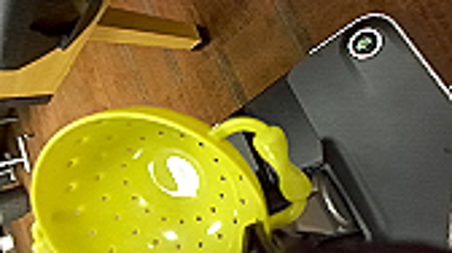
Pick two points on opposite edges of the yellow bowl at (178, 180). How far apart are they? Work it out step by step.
True size ≈ 16.0 cm
Edges: (33, 180), (308, 180)
Size in pixels = 308 − 33 = 275 px
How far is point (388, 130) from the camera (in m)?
0.457
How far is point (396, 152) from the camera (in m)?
0.452
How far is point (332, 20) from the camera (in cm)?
75.1
